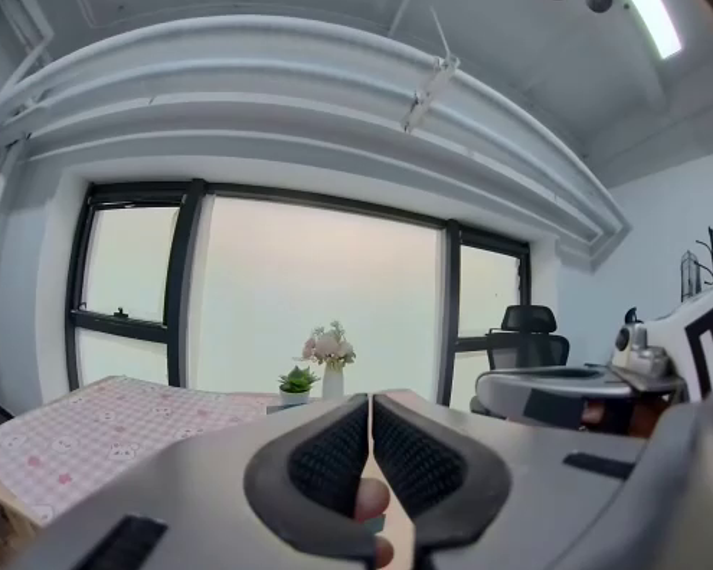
<question>How far apart are pixel [265, 203] and pixel [405, 385] in real space, point to point? (Unit: m) Answer in a sentence.</question>
<answer>A straight line from pixel [265, 203] to pixel [405, 385] would be 1.49 meters long.</answer>
<question>How far away does pixel [405, 385] sit from the point where this was shot? (Unit: m) Answer in a sentence.</question>
<answer>The distance from the camera to pixel [405, 385] is 1.38 meters.</answer>
<question>Order pixel [330, 308] and pixel [326, 153] by distance to the camera: which is closest? Answer in a sentence.</question>
<answer>Comparing how far pixel [330, 308] and pixel [326, 153] are from the camera, the nearer is pixel [326, 153].</answer>
<question>Can you tell me whether pixel [265, 203] or pixel [545, 269] is closer to the camera? Answer in a sentence.</question>
<answer>Checking pixel [265, 203] against pixel [545, 269], the one with less depth is pixel [265, 203].</answer>
<question>Tell me if pixel [183, 177] is beyond 0.7 meters from the camera. Answer yes or no.</question>
<answer>yes</answer>
